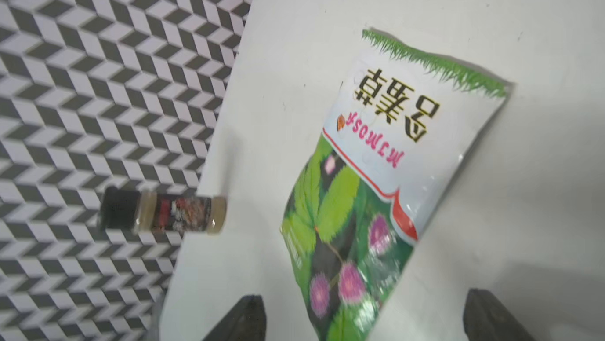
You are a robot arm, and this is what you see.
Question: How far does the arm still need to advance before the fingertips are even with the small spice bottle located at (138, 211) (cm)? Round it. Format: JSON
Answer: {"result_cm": 18}

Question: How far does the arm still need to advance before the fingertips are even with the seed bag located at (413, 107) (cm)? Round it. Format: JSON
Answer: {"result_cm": 6}

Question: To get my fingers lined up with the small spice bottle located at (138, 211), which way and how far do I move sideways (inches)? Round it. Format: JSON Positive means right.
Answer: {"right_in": -8}

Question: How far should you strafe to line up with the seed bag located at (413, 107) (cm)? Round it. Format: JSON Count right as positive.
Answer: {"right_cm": 3}

